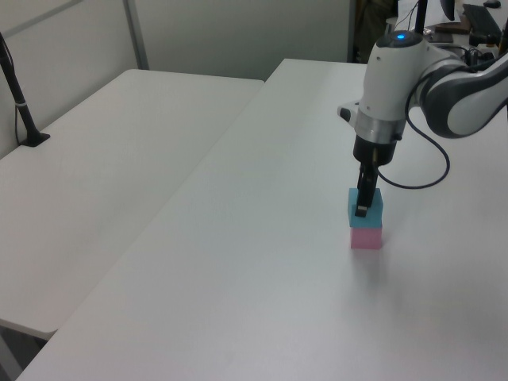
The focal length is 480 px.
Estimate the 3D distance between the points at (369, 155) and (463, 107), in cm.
20.1
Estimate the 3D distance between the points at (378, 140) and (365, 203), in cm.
12.6
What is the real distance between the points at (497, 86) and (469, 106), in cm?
4.9
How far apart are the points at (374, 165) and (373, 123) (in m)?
0.091
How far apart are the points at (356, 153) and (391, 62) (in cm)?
19.3
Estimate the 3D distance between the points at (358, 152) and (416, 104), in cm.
13.1
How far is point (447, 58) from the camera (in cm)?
79.2
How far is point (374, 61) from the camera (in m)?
0.788
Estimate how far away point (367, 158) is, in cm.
88.7
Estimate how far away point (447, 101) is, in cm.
72.8
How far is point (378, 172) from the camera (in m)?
0.922
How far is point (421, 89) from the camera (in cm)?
79.4
